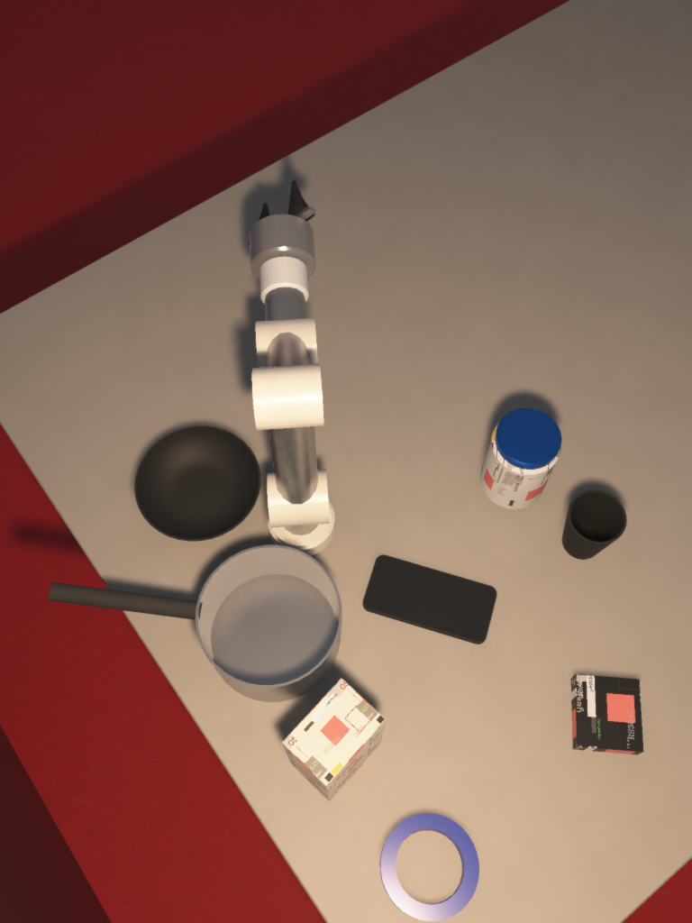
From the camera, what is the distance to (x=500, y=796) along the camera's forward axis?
1051 millimetres

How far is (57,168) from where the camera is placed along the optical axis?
96.91 inches

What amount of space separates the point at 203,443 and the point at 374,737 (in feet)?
1.542

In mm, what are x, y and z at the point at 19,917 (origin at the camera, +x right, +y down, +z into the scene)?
(-445, 621, 1234)

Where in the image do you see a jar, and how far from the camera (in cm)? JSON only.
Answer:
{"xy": [520, 458], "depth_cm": 109.1}

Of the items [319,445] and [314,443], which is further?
[319,445]

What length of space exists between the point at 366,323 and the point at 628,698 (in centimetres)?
63.0

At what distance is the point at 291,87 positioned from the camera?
2.591m

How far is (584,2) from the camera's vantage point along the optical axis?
1.639 metres

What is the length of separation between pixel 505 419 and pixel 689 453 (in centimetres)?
30.6

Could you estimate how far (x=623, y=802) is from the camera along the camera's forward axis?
104.8 cm

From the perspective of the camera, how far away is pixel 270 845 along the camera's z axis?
1.722m

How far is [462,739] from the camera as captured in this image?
3.539 feet

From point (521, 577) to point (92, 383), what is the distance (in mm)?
655

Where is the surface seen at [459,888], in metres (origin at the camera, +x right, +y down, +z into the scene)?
(0.124, 0.465, 0.987)

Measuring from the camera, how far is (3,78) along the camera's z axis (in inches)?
102.72

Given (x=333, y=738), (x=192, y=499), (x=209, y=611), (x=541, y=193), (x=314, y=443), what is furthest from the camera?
(x=541, y=193)

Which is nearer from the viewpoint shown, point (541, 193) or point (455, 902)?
point (455, 902)
